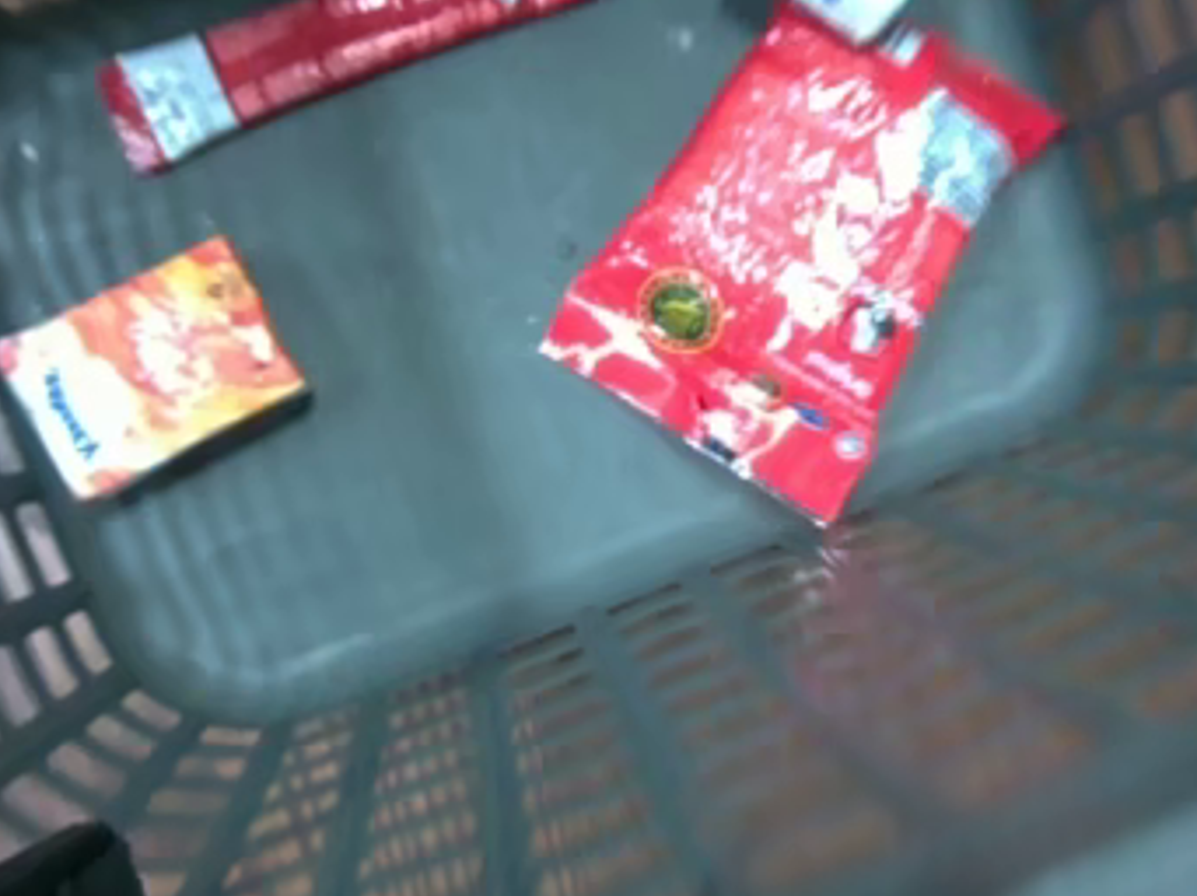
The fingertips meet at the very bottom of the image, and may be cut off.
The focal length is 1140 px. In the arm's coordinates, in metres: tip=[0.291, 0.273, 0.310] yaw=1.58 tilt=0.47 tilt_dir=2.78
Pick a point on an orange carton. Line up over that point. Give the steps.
Orange carton: at (155, 362)
Where the gripper would land: (550, 564)
Gap right in the image ~ -0.117 m
Gap up in the image ~ 0.063 m
Image right, in the arm's axes = (cos(yaw), sin(yaw)) = (cos(1.58), sin(1.58)) = (-0.009, 1.000)
Image up, in the arm's axes = (-sin(yaw), cos(yaw)) = (-1.000, -0.009)
Move = gap right * image right + gap up * image up = -0.117 * (-0.009, 1.000) + 0.063 * (-1.000, -0.009) = (-0.062, -0.118) m
Goal = tip + move = (0.291, 0.273) + (-0.062, -0.118) = (0.229, 0.155) m
Length of the move = sqrt((-0.062)**2 + (-0.118)**2) = 0.133 m
Lined up before the move (within 0.02 m)? 0.133 >= 0.02, so no
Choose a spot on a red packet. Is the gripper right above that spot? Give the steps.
Red packet: at (754, 299)
Where the gripper would land: (550, 564)
Gap right in the image ~ 0.064 m
Gap up in the image ~ 0.088 m
Image right, in the arm's axes = (cos(yaw), sin(yaw)) = (cos(1.58), sin(1.58)) = (-0.009, 1.000)
Image up, in the arm's axes = (-sin(yaw), cos(yaw)) = (-1.000, -0.009)
Move = gap right * image right + gap up * image up = 0.064 * (-0.009, 1.000) + 0.088 * (-1.000, -0.009) = (-0.089, 0.063) m
Goal = tip + move = (0.291, 0.273) + (-0.089, 0.063) = (0.202, 0.336) m
Length of the move = sqrt((-0.089)**2 + 0.063**2) = 0.109 m
Lined up (within 0.02 m)? 0.109 >= 0.02, so no
